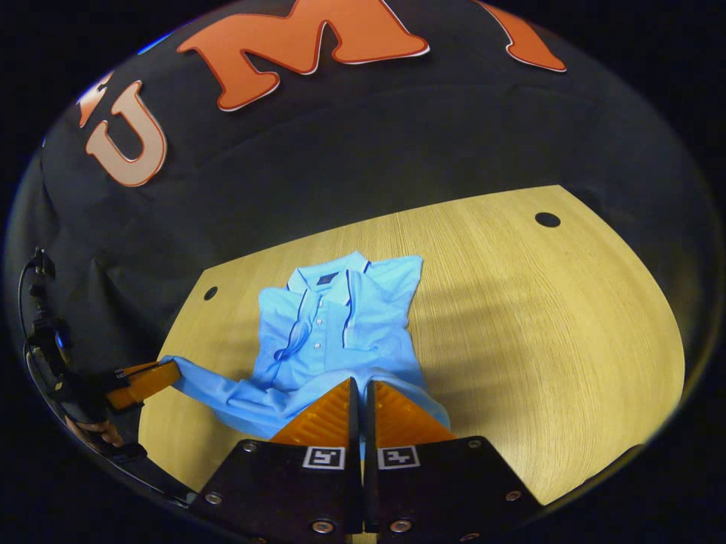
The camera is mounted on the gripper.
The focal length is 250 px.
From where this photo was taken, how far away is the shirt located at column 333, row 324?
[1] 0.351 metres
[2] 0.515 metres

[1] 0.351 metres

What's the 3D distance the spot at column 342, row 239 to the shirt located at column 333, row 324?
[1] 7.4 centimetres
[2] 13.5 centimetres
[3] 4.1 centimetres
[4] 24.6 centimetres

[4] 24.6 centimetres

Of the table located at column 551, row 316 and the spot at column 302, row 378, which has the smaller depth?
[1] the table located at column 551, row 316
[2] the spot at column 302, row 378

[1] the table located at column 551, row 316

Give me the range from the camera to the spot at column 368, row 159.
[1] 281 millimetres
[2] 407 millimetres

[2] 407 millimetres

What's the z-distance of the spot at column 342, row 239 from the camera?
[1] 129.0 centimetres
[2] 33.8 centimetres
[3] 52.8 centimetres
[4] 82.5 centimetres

[3] 52.8 centimetres

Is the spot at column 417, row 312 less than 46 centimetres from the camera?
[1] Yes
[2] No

[1] Yes

